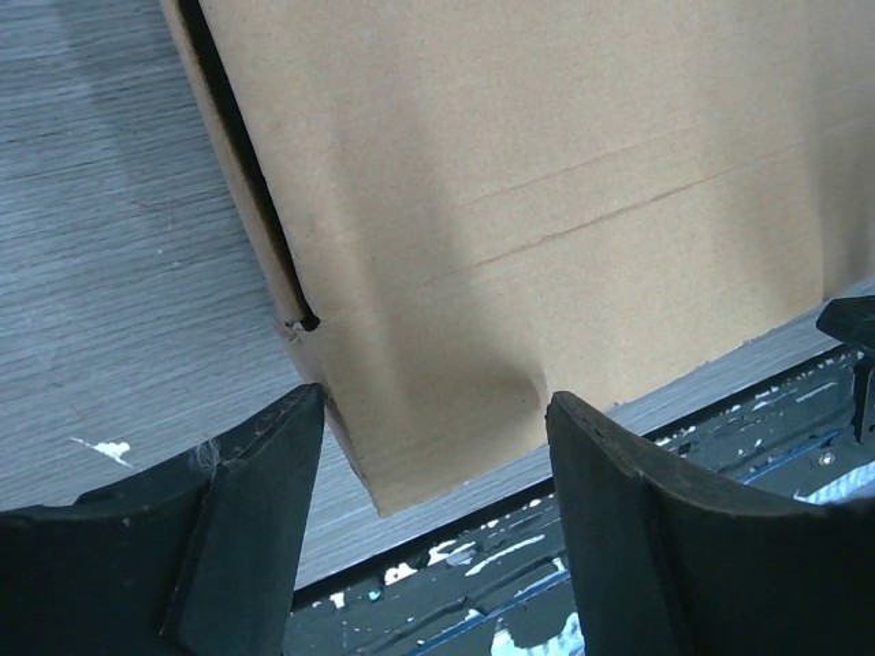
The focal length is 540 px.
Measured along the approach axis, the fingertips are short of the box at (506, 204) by 3.6 cm.
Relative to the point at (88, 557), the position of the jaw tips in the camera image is higher.
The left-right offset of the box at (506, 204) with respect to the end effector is 2.0 cm right.
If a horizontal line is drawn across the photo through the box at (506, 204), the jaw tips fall below it.
